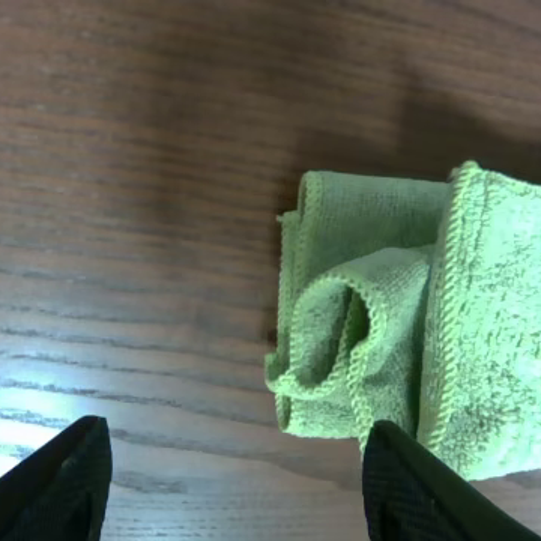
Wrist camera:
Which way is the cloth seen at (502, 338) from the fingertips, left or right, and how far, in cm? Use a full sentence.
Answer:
The sideways correction needed to align the end effector with the cloth seen at (502, 338) is 8.8cm to the right.
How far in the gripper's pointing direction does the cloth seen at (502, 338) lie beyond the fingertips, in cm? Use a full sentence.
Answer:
For the fingertips to be even with the cloth seen at (502, 338), the arm must advance 6.1cm.
